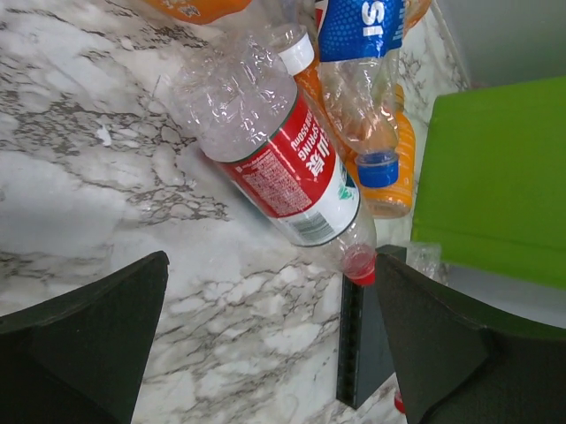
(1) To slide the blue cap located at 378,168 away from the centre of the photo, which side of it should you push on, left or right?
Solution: left
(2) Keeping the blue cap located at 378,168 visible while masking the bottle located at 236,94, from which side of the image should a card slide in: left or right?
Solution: left
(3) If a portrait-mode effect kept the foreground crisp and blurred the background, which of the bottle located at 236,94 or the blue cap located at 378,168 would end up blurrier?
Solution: the blue cap
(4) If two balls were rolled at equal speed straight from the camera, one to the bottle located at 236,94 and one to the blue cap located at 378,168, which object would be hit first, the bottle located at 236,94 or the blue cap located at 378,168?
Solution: the bottle
